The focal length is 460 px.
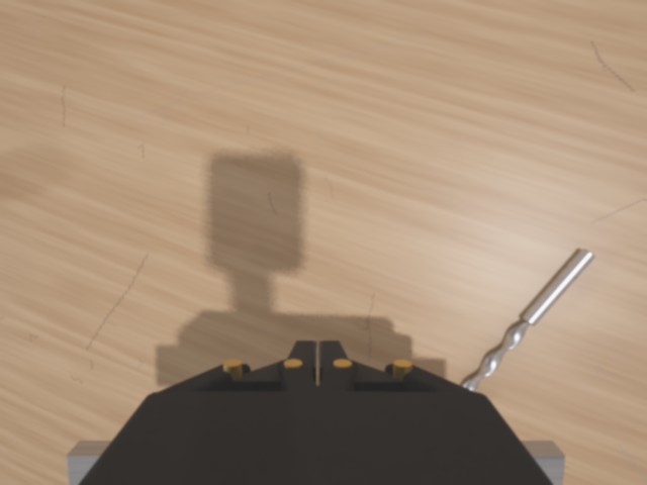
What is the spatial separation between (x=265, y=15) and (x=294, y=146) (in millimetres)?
48

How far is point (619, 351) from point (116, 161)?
0.189 meters

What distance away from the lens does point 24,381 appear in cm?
18.3

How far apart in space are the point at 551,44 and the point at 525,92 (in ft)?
0.056

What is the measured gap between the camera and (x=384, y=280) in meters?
0.158

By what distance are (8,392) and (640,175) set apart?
0.246m

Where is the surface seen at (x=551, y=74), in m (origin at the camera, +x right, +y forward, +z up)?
(0.074, 0.148, 0.055)

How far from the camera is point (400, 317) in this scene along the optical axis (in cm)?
15.8

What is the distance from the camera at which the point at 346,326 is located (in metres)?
0.161

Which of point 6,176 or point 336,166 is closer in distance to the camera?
point 336,166

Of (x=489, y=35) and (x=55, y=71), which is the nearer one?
(x=489, y=35)

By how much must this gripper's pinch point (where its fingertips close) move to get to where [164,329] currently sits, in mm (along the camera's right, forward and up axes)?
(-59, 33, 8)

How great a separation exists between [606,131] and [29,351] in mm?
226

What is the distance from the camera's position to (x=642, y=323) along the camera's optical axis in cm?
14.5

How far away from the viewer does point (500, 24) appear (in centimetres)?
15.1

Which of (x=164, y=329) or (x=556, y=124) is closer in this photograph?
(x=556, y=124)

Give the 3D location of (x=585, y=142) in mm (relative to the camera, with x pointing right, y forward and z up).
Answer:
(85, 147, 32)

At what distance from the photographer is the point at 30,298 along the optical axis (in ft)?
0.597

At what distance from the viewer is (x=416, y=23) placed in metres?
0.155

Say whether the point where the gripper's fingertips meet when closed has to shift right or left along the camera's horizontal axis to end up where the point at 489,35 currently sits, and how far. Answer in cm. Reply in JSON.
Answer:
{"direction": "right", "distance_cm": 5.7}

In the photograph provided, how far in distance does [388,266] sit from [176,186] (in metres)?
0.084

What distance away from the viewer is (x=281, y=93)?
0.536ft

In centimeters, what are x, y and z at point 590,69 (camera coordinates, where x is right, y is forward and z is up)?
(8.6, 14.6, 5.6)

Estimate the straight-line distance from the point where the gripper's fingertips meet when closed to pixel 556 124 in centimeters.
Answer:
11.2
